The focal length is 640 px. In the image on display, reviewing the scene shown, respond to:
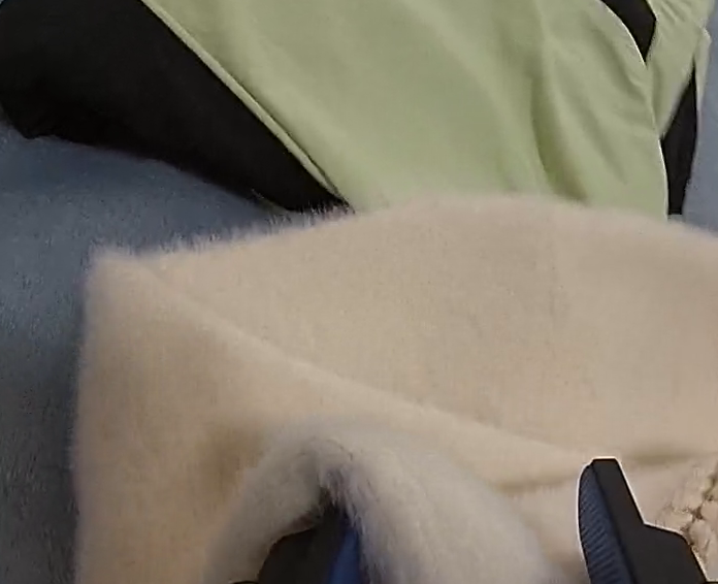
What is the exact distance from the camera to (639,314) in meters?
0.210

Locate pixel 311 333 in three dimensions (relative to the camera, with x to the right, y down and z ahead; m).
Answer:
(-0.013, 0.011, 0.168)

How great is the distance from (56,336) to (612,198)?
19.1cm

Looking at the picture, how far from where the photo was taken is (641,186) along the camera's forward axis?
22.6 centimetres

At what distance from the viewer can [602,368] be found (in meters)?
0.200

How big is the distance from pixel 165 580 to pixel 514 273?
13.1 centimetres

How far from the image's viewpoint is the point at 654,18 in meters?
0.260

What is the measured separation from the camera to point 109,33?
6.47 inches

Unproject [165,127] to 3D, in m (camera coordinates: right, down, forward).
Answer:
(-0.056, -0.047, 0.173)

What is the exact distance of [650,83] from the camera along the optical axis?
246 millimetres

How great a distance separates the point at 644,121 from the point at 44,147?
0.728 feet

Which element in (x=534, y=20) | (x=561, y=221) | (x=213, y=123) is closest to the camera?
(x=213, y=123)

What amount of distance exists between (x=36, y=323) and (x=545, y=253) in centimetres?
15.3

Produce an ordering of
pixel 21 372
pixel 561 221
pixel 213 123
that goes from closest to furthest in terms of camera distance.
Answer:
pixel 21 372, pixel 213 123, pixel 561 221

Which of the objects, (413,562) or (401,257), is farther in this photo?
(401,257)

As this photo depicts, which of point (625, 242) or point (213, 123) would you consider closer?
point (213, 123)

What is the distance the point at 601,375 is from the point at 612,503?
0.370ft

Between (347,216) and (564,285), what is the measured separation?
72 mm

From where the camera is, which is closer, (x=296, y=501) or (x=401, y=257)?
(x=296, y=501)

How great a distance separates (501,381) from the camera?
0.601 ft

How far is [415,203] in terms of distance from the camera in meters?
0.190

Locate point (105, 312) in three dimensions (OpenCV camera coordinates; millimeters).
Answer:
(-62, 4, 147)

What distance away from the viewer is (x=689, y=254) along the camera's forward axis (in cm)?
22.4
